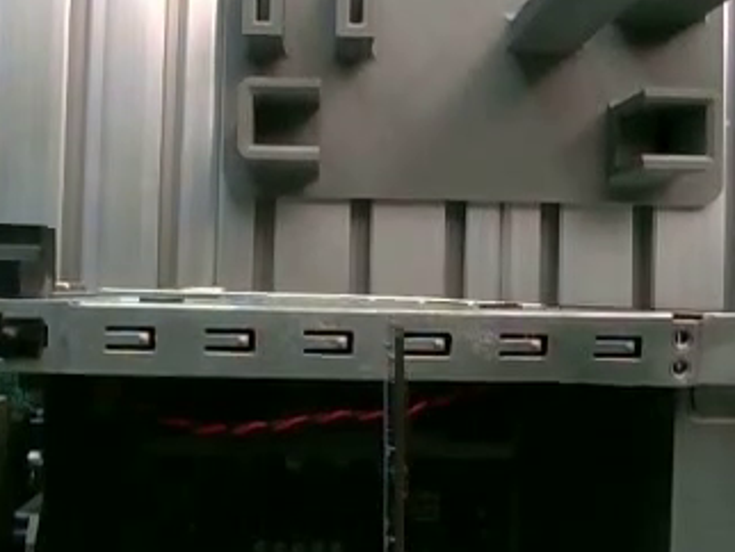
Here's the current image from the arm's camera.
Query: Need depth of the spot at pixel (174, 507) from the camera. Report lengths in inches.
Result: 13.9 inches
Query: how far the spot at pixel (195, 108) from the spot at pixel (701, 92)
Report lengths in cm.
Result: 19.7 centimeters
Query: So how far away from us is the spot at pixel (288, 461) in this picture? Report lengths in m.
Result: 0.355 meters
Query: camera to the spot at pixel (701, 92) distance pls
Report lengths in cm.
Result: 34.0 centimeters
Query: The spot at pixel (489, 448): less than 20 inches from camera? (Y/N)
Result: Y
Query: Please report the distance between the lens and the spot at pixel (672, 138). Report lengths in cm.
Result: 35.8 centimeters
